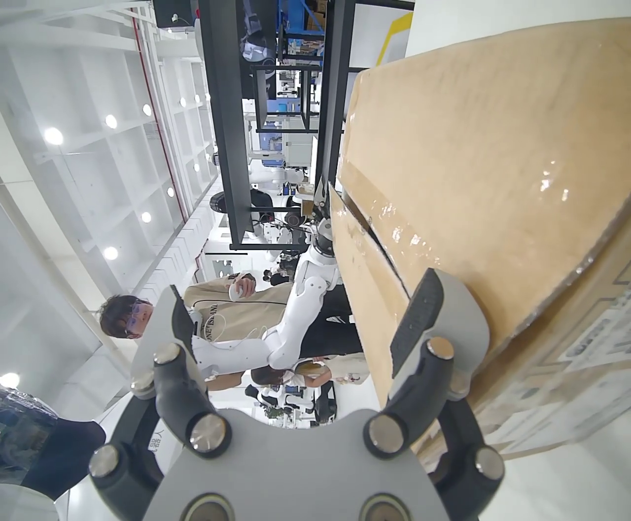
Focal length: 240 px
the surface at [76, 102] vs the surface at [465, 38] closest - the surface at [465, 38]
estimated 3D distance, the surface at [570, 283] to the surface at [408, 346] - 0.050 m
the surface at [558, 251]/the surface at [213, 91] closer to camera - the surface at [558, 251]
